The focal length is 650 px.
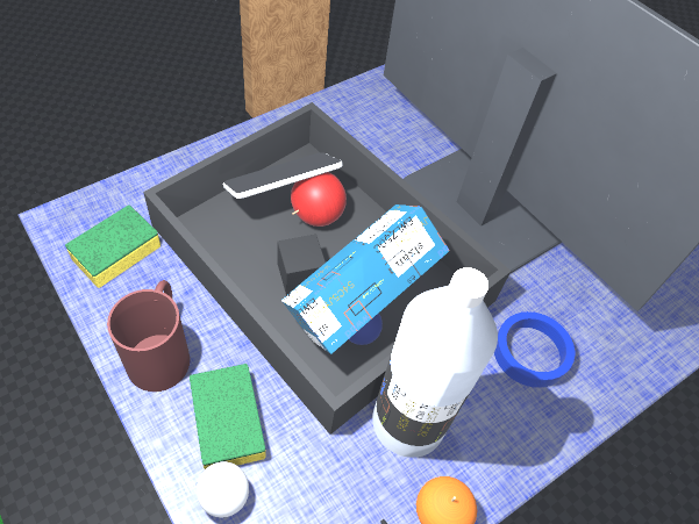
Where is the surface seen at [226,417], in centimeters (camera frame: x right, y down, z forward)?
(-14.3, 18.0, 74.1)

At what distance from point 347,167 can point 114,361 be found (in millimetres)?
444

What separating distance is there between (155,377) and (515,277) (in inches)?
20.08

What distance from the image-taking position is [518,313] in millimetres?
868

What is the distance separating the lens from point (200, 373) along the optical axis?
30.28 inches

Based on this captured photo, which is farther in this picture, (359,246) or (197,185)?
(197,185)

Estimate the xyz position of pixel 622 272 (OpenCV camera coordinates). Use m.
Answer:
(0.333, 0.013, 0.814)

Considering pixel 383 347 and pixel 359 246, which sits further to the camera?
pixel 383 347

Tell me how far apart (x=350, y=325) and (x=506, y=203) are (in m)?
0.37

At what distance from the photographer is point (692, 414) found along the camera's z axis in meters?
1.66

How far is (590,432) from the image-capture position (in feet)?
2.65

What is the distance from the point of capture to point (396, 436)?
732 mm

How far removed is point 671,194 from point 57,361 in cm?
141.8

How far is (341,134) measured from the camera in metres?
0.96

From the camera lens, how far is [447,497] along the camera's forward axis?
0.69m

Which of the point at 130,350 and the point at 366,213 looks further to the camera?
the point at 366,213

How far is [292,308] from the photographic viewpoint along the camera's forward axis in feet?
2.47
